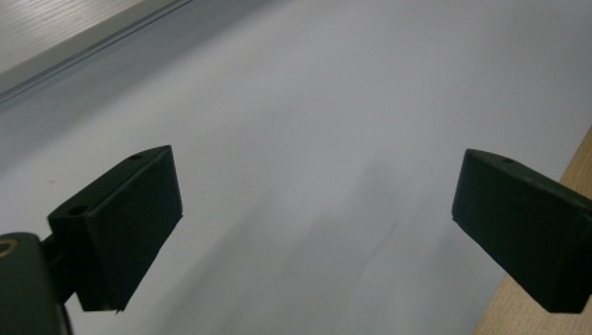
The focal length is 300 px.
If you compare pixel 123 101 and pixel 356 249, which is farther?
pixel 123 101

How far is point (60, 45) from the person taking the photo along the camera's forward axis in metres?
0.165

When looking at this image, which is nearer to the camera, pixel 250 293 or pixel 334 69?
pixel 250 293

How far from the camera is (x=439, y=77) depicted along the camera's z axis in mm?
179

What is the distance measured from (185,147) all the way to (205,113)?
2.3 centimetres

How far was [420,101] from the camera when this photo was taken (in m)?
0.169

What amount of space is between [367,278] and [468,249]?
46mm

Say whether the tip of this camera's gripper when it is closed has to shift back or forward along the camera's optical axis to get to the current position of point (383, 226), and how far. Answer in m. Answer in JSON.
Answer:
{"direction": "forward", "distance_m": 0.020}

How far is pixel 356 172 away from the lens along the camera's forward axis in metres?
0.145

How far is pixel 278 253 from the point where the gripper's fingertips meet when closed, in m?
0.040

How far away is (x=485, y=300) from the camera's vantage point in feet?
0.385

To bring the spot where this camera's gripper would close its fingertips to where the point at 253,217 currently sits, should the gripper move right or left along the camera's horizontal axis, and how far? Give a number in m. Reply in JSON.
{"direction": "left", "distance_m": 0.029}

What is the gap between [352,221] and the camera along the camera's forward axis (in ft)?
0.435

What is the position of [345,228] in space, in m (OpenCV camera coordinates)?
(0.021, 0.026, 0.131)

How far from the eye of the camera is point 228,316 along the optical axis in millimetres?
113

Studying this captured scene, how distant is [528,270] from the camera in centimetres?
7.0

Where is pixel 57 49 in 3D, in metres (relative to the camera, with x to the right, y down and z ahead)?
(-0.130, -0.065, 0.164)

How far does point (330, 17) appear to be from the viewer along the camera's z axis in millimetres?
204

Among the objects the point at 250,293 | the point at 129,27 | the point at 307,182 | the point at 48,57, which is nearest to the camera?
the point at 250,293

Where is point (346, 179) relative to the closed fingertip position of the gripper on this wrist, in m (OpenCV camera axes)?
(0.014, 0.004, 0.031)

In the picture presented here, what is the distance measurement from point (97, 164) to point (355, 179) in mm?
124

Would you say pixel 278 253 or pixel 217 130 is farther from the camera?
pixel 217 130

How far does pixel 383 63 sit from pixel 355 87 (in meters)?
0.028

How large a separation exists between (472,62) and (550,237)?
6.16 inches

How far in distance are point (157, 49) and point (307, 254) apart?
15.4 cm

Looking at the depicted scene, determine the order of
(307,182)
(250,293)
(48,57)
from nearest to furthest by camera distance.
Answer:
(250,293), (307,182), (48,57)

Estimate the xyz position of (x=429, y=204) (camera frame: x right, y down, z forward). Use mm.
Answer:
(60, 17, 137)
